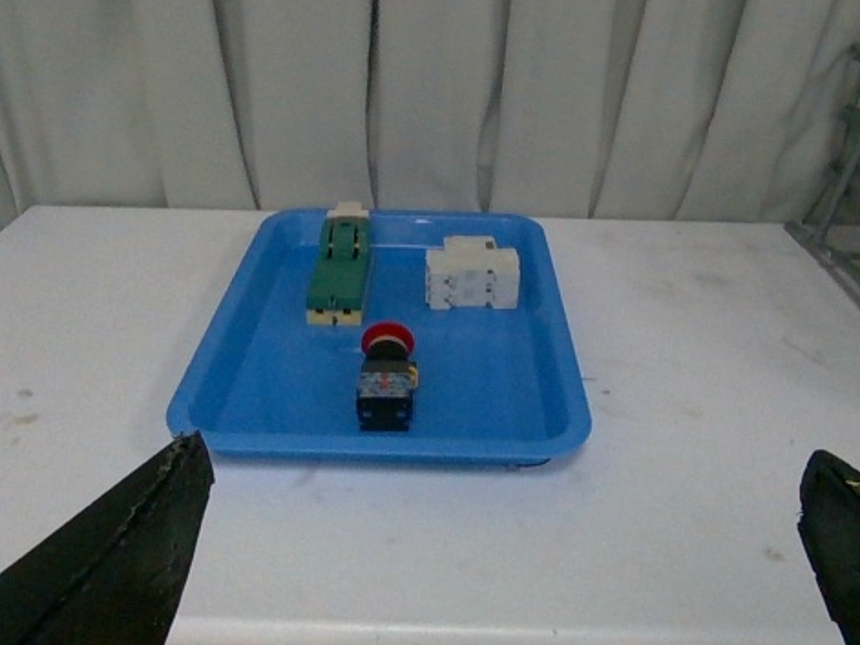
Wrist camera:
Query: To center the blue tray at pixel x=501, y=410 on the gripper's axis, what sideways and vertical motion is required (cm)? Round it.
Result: right by 4cm, down by 26cm
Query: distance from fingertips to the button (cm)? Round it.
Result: 38cm
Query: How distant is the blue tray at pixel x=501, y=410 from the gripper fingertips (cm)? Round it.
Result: 41cm
